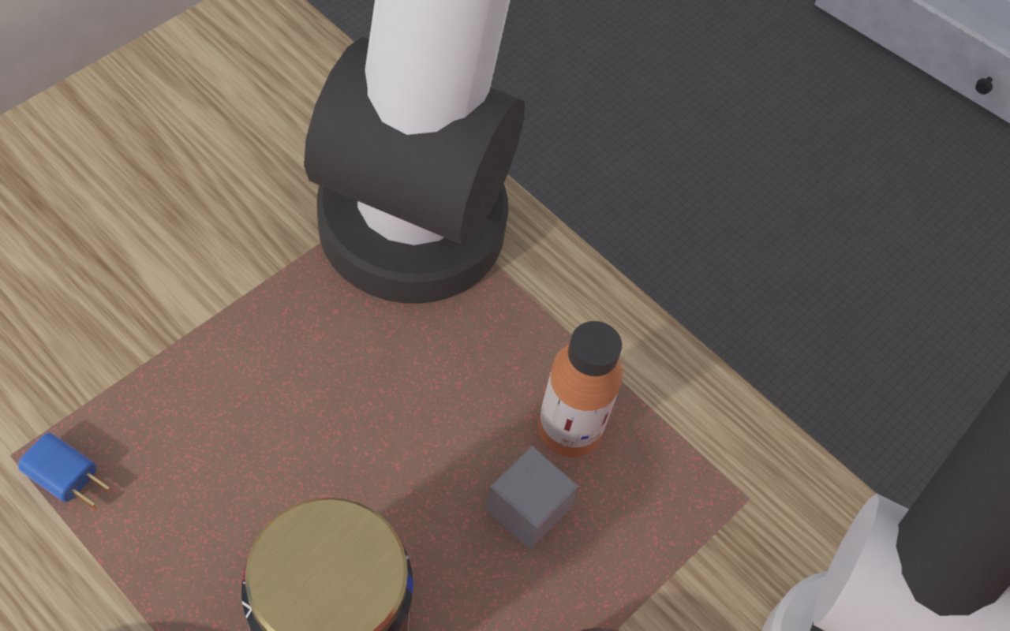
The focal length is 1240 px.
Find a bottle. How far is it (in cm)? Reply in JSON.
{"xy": [581, 390], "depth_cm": 72.6}
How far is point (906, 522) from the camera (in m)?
0.602
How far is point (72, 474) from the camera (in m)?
0.741
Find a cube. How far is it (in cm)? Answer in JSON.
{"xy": [531, 497], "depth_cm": 73.8}
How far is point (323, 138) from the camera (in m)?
0.760
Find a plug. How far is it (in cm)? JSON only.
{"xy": [59, 468], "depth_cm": 74.2}
